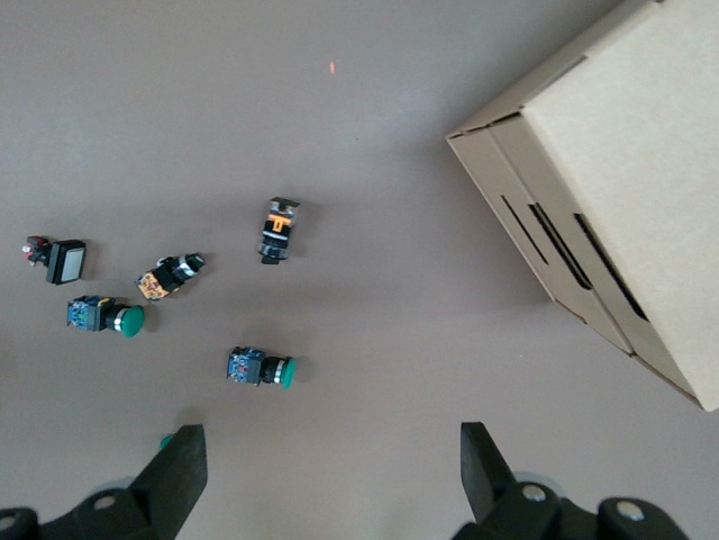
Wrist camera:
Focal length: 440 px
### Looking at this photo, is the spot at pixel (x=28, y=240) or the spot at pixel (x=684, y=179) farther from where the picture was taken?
The spot at pixel (x=28, y=240)

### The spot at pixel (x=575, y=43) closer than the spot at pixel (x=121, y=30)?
Yes

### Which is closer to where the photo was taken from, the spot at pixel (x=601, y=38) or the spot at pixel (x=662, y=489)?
The spot at pixel (x=601, y=38)

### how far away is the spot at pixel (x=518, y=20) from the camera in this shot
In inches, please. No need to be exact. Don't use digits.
Eighteen inches

